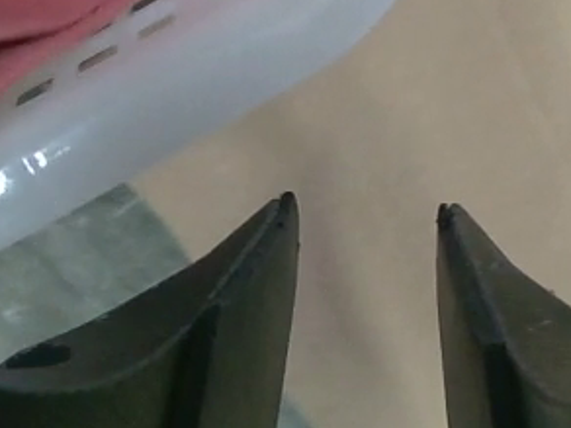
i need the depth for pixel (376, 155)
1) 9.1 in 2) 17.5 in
1) 9.1 in
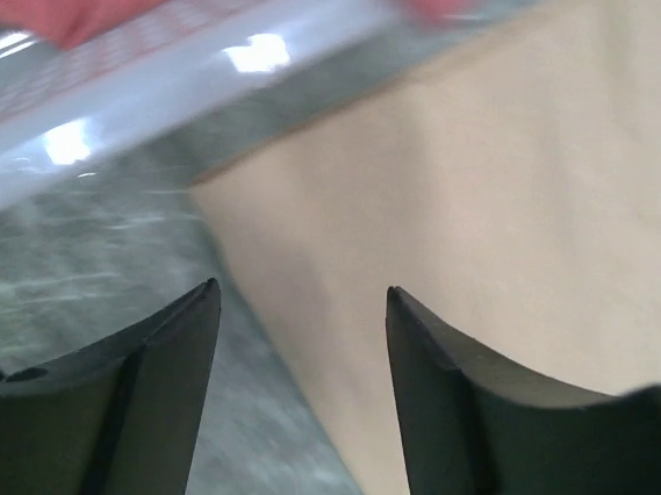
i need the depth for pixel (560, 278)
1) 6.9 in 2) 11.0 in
2) 11.0 in
